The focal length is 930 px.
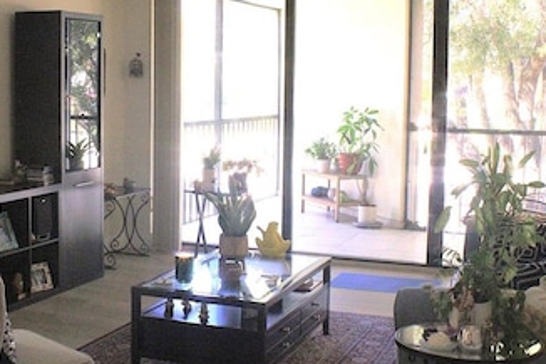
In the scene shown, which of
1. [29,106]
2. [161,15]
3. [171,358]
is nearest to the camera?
[171,358]

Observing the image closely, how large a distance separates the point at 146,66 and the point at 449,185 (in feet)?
8.96

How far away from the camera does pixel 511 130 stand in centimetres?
739

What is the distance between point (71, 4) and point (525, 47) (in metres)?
3.53

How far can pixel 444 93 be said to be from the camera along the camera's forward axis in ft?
24.5

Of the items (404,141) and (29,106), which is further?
(404,141)

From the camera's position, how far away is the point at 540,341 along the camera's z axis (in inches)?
140

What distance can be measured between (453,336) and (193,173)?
17.0 ft

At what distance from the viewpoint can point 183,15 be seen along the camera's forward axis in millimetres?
7976

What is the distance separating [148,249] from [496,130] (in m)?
3.06

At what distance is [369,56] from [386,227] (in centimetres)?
155

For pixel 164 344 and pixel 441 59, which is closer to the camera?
pixel 164 344

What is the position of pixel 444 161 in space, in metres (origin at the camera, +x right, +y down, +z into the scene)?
(1.35, -0.16, 7.52)

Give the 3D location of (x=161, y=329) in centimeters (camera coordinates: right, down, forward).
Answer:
(-57, 76, 475)

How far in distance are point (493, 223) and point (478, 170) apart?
24 centimetres

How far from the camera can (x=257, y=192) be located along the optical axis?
28.8 ft

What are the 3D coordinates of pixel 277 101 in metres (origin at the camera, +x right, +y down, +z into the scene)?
(0.03, -0.72, 8.32)

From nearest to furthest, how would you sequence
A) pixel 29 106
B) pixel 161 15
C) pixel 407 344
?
pixel 407 344 → pixel 29 106 → pixel 161 15

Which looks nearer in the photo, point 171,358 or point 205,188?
point 171,358

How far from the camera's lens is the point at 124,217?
8049 mm

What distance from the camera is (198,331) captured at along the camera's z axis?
469 centimetres

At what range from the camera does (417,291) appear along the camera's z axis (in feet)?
12.8

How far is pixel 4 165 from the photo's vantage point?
661cm
